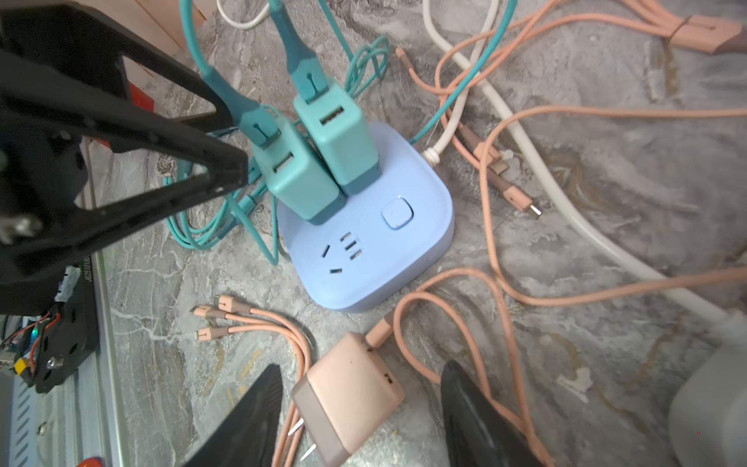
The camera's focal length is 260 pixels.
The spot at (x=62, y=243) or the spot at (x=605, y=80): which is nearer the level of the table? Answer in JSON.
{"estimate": "spot at (x=605, y=80)"}
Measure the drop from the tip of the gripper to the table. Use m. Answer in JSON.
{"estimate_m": 0.06}
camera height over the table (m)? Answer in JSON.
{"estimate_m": 0.16}
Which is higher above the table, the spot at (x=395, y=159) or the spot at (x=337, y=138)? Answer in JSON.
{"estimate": "spot at (x=337, y=138)"}
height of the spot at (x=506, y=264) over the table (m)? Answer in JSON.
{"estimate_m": 0.00}
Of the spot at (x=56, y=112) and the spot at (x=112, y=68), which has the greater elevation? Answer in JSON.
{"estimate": "spot at (x=56, y=112)"}
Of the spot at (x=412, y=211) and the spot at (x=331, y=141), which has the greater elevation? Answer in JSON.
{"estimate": "spot at (x=331, y=141)"}
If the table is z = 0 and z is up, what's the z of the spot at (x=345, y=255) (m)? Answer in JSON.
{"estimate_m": 0.03}
